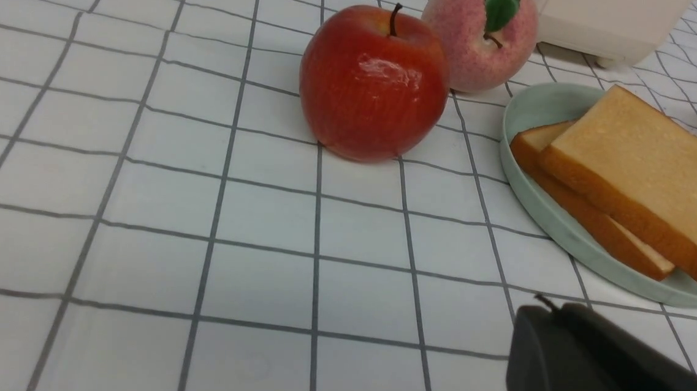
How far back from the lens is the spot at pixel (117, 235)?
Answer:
approximately 9.0 in
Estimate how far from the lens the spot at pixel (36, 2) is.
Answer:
approximately 12.5 in
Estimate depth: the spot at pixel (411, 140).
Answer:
approximately 11.0 in
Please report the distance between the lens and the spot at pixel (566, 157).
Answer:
approximately 12.3 in
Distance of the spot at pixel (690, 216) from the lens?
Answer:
approximately 11.9 in
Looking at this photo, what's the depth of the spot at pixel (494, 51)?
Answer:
approximately 13.6 in
